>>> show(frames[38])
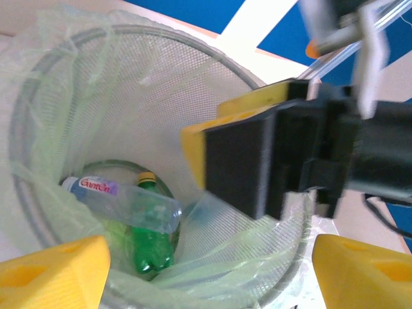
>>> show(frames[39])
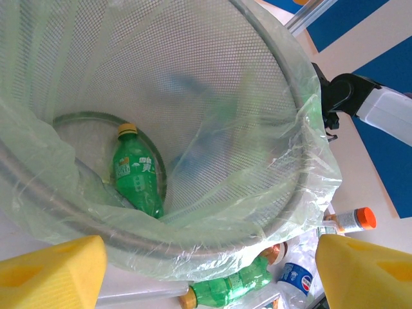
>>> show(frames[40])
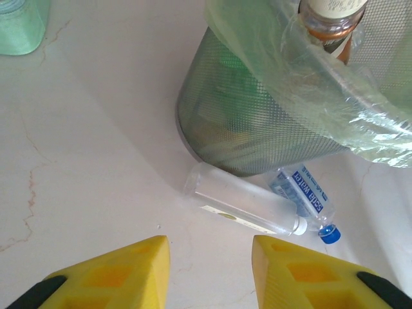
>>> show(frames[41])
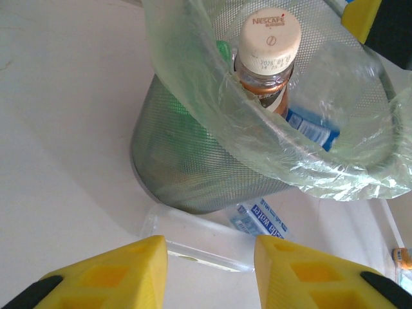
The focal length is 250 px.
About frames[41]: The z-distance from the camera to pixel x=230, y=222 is 444 mm.
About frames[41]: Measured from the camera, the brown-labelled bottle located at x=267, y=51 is 128 mm away.
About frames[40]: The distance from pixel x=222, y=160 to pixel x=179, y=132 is 92 mm.
